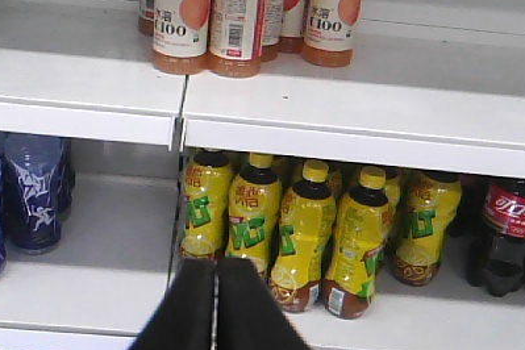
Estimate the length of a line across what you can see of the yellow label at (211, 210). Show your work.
Physical size ≈ 5.2 cm
Opposite edges: (186, 209), (225, 212)
Size in pixels = √((225 - 186)² + (212 - 209)²) = 39 px
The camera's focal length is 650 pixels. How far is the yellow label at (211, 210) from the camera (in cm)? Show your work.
Depth = focal length · physical size / size in pixels = 650 · 5.2 / 39 = 86.7 cm
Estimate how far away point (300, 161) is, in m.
0.81
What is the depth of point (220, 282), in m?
0.10
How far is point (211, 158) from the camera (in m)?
0.83
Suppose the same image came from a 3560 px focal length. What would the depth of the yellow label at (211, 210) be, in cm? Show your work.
Depth = focal length · physical size / size in pixels = 3560 · 5.2 / 39 = 474.7 cm
